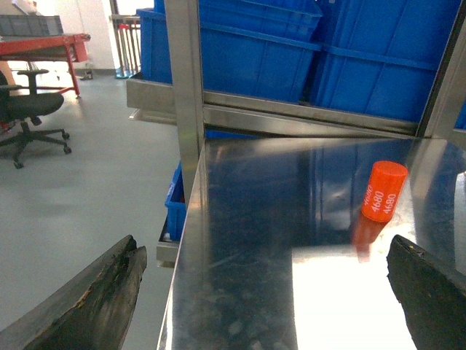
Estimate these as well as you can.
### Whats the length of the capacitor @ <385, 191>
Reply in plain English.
Estimated 9.5 centimetres.

